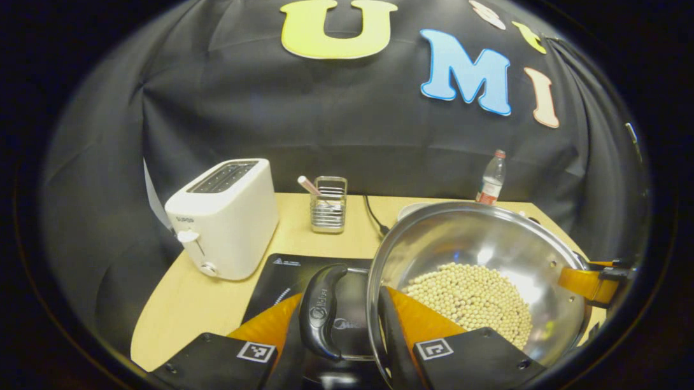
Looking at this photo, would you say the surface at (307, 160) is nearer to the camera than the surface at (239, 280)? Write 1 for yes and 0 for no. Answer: 0
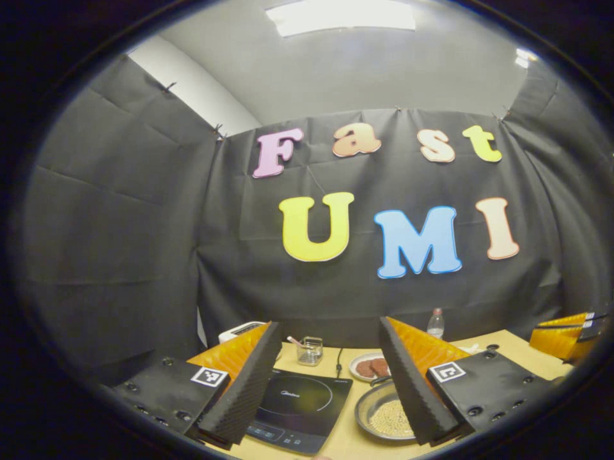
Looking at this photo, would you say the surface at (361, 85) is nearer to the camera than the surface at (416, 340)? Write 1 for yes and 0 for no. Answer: 0
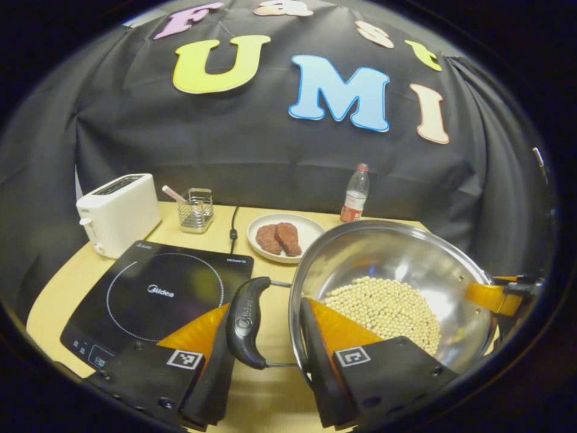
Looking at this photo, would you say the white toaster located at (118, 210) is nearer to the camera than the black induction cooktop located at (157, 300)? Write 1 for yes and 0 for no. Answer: 0
